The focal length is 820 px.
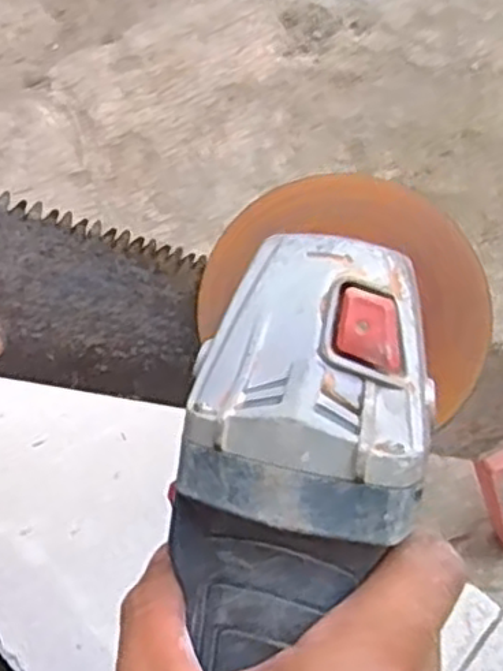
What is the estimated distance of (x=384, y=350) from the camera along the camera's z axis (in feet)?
0.776

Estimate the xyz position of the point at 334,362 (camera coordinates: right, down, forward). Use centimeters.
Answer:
(2.2, 0.7, 23.9)

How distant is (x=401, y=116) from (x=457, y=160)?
63 millimetres

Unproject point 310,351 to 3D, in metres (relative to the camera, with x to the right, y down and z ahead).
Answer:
(0.016, 0.004, 0.241)

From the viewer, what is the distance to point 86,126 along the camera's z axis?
72.4cm

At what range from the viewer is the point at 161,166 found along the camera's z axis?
0.710 metres

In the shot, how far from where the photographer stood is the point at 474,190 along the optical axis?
2.311 ft

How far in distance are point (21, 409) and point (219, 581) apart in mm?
288

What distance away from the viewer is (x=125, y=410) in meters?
0.499

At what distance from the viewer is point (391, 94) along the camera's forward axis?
2.435ft

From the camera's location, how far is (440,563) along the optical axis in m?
0.240

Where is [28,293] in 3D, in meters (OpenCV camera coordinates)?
(-0.079, -0.015, 0.282)

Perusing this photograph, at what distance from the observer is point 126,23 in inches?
31.38

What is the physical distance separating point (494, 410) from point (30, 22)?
0.623m

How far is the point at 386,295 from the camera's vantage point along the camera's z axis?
243 mm
